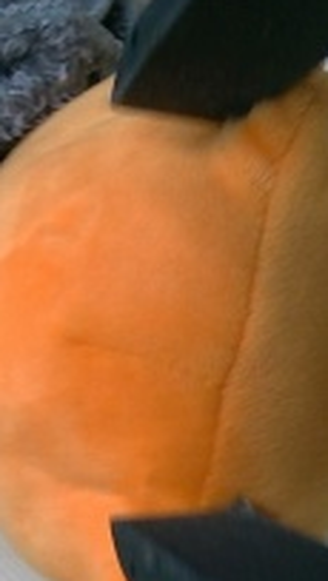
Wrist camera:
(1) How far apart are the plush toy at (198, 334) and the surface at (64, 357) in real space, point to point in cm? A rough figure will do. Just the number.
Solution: 2
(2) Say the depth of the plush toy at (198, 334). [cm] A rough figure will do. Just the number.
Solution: 9
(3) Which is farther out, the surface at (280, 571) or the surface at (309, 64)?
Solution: surface at (309, 64)
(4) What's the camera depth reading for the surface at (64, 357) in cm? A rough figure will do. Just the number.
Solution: 9
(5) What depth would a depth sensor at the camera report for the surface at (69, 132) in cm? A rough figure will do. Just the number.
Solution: 10
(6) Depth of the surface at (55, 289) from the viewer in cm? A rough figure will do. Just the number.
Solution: 9
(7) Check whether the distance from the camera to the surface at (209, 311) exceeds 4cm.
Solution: yes
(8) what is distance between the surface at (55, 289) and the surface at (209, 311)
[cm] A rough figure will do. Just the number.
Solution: 2
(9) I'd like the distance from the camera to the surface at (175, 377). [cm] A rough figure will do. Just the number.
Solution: 9
